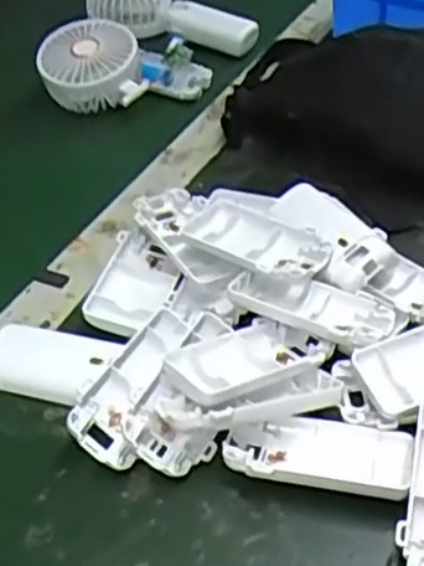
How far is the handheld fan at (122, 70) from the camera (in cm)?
71.9
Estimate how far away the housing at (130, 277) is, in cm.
50.1
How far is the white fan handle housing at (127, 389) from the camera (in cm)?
42.9
